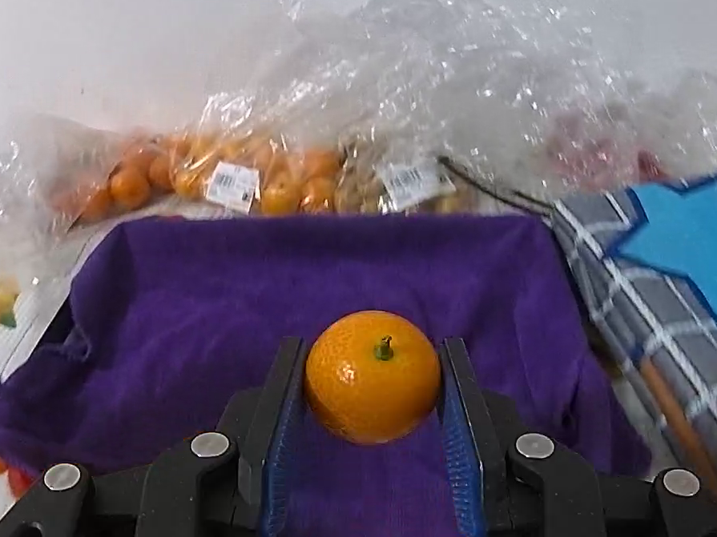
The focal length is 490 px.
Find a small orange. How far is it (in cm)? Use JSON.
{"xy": [373, 366], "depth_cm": 10.0}
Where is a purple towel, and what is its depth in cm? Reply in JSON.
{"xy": [183, 312], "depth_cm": 32.6}
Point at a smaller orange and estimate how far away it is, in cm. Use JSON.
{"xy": [129, 186], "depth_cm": 44.4}
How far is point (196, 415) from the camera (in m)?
0.256
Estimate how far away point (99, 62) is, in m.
0.480
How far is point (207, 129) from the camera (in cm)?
46.1
